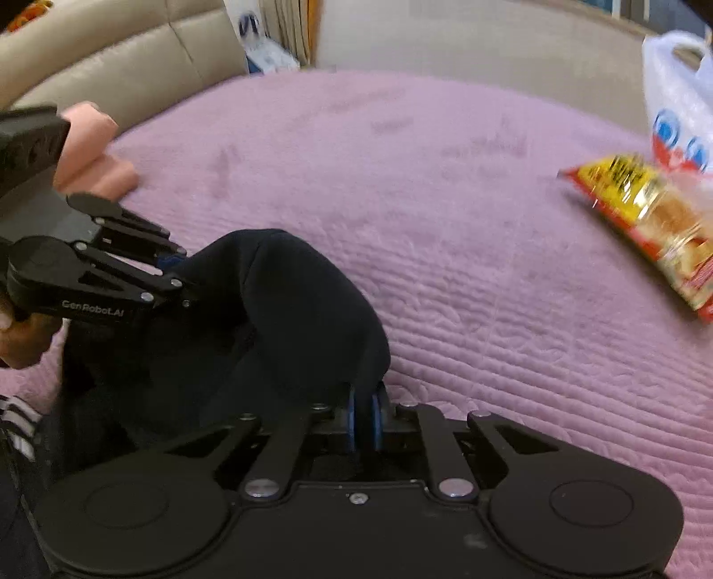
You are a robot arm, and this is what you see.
The spot at pixel [522, 166] is how far from the garment at pixel [297, 327], in centimetres?

41.8

